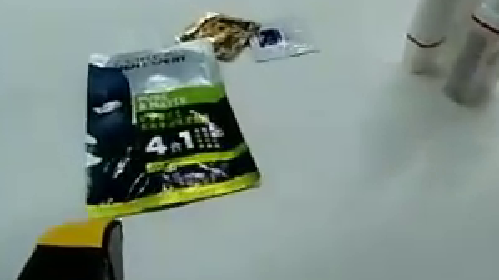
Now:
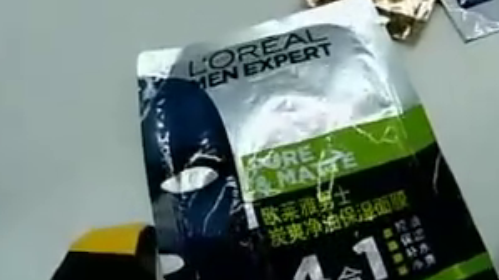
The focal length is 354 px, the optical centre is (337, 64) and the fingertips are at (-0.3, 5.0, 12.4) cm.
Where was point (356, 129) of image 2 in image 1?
[190, 88]
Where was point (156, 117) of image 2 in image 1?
[95, 81]
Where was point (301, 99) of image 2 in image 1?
[168, 78]
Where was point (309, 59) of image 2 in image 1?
[174, 62]
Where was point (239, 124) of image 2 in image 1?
[136, 85]
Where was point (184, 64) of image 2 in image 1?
[113, 61]
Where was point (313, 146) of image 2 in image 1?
[169, 94]
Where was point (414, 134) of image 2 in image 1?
[217, 94]
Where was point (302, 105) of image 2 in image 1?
[168, 80]
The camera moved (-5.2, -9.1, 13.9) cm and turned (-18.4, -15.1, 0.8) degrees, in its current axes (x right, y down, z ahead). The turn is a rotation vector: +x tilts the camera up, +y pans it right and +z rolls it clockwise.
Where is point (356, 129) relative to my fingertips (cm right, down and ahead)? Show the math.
In image 1: (190, 88)
Lens distortion: small
With the camera's turn undone = (190, 88) rotated by (18.4, 15.1, -0.8) degrees = (288, -25)
Disparity in y = -25 - 129 = -154 px
Pixels from centre = -25 - 64 = -89 px
Depth = (focal length * move down - pixels from centre * move ahead) / disparity = (354 * (-9.1) - (-89) * 13.9) / (-154) = (-3221.4 - (-1237.1)) / (-154) = -1984.3 / (-154) = 12.9 cm
Right of the camera = (x - centre x) * depth / focal length = (356 - 337) * 12.9 / 354 = 0.7 cm
Down from the camera = (y - centre y) * depth / focal length = (129 - 64) * 12.9 / 354 = 2.4 cm
Offset = (right, down, depth) - fingertips = (0.7, 2.4, 12.9) - (-0.3, 5.0, 12.4) = (1.0, -2.6, 0.5) cm
Is that point where the fingertips would close? no
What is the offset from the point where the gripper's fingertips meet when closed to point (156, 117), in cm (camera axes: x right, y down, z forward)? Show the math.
In image 1: (95, 81)
Lens distortion: large, but it has little effect on this depth
With the camera's turn undone = (95, 81) rotated by (18.4, 15.1, -0.8) degrees = (208, -28)
Disparity in y = -28 - 117 = -145 px
Pixels from centre = -28 - 64 = -92 px
Depth = (focal length * move down - pixels from centre * move ahead) / disparity = (354 * (-9.1) - (-92) * 13.9) / (-145) = (-3221.4 - (-1278.8)) / (-145) = -1942.6 / (-145) = 13.4 cm
Right of the camera ~ -7.6 cm
Down from the camera ~ 2.3 cm
Offset = (right, down, depth) - fingertips = (-7.6, 2.3, 13.4) - (-0.3, 5.0, 12.4) = (-7.3, -2.7, 1.0) cm
Is that point where the fingertips would close? no
